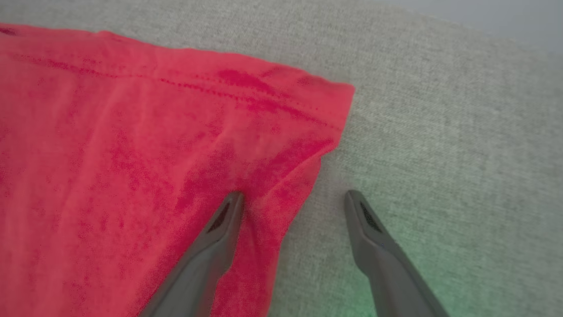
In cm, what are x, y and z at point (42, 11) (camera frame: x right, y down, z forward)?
(-14.3, -8.8, 14.2)

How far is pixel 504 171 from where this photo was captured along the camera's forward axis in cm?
10.9

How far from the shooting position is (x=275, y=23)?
0.136m

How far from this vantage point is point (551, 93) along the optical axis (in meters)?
0.117

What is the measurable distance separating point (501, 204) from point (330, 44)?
110 mm

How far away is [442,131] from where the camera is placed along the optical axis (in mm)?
115

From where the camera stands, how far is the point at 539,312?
95mm

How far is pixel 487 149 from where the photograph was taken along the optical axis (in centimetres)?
11.2

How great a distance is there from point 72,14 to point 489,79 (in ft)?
0.764

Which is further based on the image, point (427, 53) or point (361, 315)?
point (427, 53)

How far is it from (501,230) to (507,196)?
0.60 inches

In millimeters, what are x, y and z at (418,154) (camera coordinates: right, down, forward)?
(63, -2, 113)

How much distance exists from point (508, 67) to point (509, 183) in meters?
0.062

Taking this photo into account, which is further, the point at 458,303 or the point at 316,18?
the point at 316,18

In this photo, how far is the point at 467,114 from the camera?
0.116m

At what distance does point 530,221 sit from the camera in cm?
10.3

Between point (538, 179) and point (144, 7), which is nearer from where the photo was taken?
point (538, 179)

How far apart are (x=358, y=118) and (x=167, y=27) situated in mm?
115

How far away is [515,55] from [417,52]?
0.175 feet

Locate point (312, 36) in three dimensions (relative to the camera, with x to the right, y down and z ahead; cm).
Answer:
(1.7, -6.5, 13.1)

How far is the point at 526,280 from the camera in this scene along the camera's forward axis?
0.321ft
